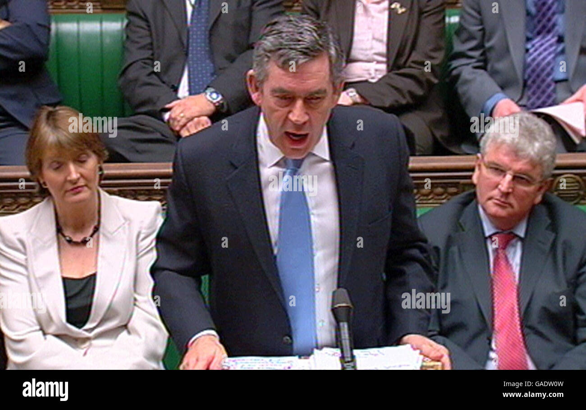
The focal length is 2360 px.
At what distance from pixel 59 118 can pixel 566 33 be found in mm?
1812

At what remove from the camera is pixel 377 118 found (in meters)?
3.97

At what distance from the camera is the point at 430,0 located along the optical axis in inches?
244

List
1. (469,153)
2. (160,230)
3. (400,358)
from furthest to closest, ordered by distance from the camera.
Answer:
1. (469,153)
2. (160,230)
3. (400,358)

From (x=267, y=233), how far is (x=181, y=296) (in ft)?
0.59

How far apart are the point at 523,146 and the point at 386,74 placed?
1.42 m

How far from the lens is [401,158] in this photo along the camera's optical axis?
3951mm

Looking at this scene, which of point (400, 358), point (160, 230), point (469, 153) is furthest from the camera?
point (469, 153)

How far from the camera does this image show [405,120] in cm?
602

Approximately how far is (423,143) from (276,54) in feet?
7.61

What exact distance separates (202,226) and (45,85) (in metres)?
2.47

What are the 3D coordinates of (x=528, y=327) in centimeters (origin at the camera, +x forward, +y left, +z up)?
(454, -45, -24)

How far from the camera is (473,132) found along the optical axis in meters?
6.04

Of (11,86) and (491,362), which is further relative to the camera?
(11,86)

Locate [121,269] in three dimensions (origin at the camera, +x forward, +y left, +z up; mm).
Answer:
(4543, 330, -123)

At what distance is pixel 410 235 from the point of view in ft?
13.1

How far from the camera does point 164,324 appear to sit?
4.36 meters

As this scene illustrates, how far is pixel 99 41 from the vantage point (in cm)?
666

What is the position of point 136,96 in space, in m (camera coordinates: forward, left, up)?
(6.18, 0.41, 0.28)

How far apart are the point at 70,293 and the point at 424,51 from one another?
189 cm

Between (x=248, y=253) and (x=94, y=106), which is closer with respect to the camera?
(x=248, y=253)

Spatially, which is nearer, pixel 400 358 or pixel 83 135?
pixel 400 358

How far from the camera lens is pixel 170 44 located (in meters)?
6.22
